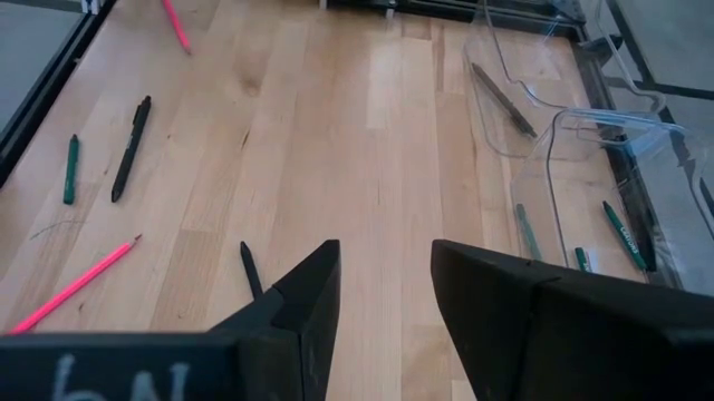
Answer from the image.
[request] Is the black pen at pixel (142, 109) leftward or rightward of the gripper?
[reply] I'd say left.
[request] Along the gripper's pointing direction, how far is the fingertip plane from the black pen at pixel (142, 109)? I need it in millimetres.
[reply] Roughly 349 millimetres ahead of the tips.
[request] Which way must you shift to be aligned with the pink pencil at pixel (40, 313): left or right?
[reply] From what I can see, left.
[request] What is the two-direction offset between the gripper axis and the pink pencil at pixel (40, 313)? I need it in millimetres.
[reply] The gripper should go 294 millimetres to the left and 152 millimetres down.
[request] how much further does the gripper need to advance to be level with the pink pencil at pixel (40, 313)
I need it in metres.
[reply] Around 0.167 metres to go.
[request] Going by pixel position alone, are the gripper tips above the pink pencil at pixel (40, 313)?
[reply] Yes.
